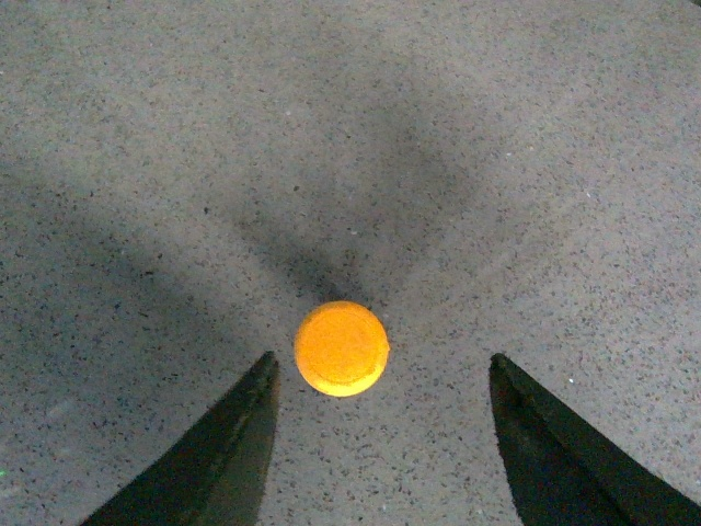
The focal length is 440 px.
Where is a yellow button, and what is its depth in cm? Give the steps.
Pixel: (342, 345)
Endpoints: (308, 315), (374, 381)
Apparent size = √((374 − 308)² + (381 − 315)²) = 93 px
Actual size ≈ 3.9 cm
Depth = focal length × actual size ÷ apparent size = 440 × 3.9 ÷ 93 = 18.5 cm
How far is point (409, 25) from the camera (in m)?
0.326
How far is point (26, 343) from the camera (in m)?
0.243
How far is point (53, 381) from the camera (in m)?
0.238
